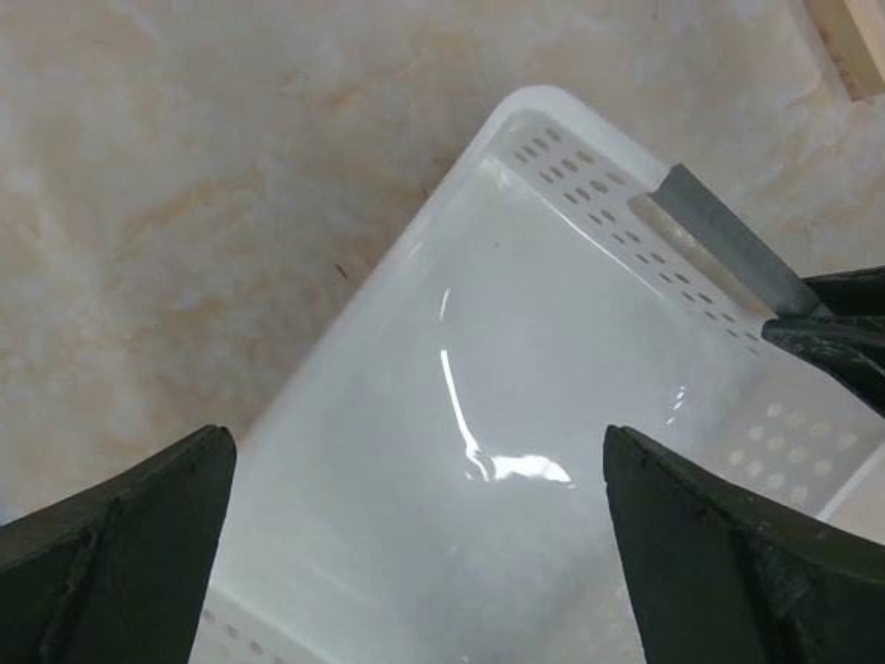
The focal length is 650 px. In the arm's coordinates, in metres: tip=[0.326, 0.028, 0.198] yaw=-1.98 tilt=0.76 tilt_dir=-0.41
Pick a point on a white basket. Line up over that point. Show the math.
White basket: at (416, 600)
Going straight down, the gripper lands at: (412, 357)
Offset right in the picture ≈ 0.003 m
Offset up in the picture ≈ -0.134 m
Picture right, in the arm's axes = (cos(yaw), sin(yaw)) = (cos(-1.98), sin(-1.98)) = (-0.398, -0.917)
Picture up, in the arm's axes = (-sin(yaw), cos(yaw)) = (0.917, -0.398)
Move = offset right × picture right + offset up × picture up = 0.003 × (-0.398, -0.917) + (-0.134) × (0.917, -0.398) = (-0.124, 0.051) m
New position = tip + move = (0.326, 0.028) + (-0.124, 0.051) = (0.202, 0.079) m
Distance to move = √((-0.124)² + 0.051²) = 0.134 m
Lined up before moving (within 0.02 m)? 0.134 ≥ 0.02, so no
